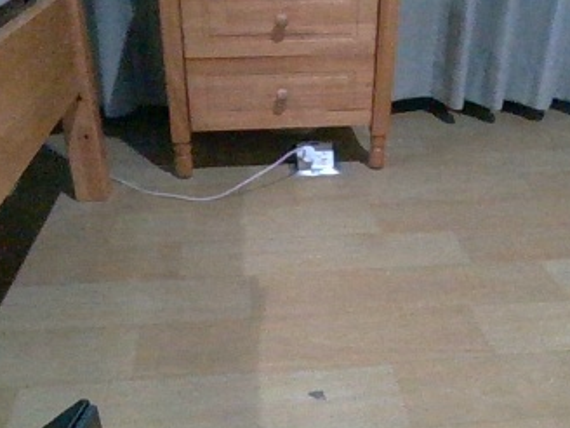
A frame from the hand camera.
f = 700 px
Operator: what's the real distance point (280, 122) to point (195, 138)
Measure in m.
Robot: 0.32
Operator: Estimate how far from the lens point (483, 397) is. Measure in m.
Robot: 0.86
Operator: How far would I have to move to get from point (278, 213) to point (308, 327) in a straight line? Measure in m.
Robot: 0.38
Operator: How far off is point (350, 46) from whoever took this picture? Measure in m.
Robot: 1.38
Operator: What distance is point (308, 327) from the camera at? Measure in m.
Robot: 1.00
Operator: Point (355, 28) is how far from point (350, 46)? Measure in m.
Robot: 0.03
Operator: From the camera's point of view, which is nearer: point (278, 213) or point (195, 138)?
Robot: point (278, 213)
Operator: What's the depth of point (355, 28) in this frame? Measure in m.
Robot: 1.37
